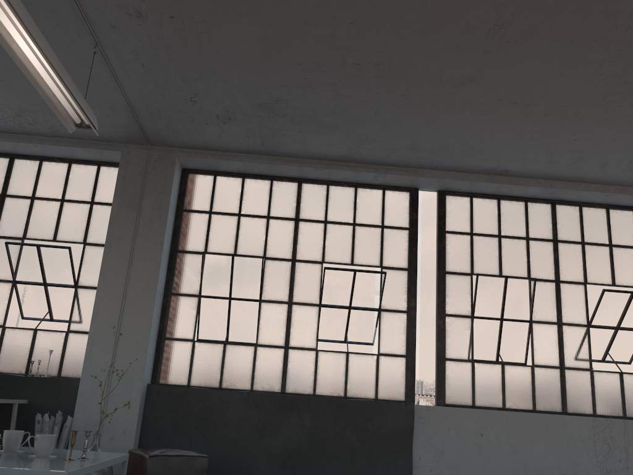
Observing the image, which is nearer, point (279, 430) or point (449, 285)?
point (279, 430)

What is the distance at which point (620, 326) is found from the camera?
224 inches

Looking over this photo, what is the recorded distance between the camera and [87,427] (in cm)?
486

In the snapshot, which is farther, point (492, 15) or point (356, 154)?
point (356, 154)

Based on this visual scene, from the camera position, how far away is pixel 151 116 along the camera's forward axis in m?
5.04

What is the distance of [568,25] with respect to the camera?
3.52 meters

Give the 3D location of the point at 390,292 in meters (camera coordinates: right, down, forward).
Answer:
(0.77, 0.41, 5.68)

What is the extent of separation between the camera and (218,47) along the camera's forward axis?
3.99 m

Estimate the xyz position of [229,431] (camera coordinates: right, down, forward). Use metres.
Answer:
(-0.81, 1.65, 5.07)

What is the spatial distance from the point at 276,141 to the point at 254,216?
2.85ft

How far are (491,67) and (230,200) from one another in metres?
2.98

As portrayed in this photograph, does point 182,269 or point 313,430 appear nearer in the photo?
point 313,430

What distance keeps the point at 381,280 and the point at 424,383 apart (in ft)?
68.5

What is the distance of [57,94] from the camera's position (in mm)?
3526

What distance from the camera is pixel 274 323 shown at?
553 centimetres

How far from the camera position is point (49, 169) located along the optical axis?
5.84 meters

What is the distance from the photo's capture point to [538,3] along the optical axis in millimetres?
3361

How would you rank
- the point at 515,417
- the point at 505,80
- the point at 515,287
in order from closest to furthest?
the point at 505,80 < the point at 515,417 < the point at 515,287

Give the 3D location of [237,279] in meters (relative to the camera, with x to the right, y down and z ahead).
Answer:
(-0.81, 0.27, 5.56)

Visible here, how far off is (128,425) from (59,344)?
115 cm

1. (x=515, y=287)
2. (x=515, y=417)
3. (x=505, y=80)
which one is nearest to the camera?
(x=505, y=80)

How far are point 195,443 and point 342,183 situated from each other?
3.01 meters

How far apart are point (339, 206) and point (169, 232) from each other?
70.7 inches
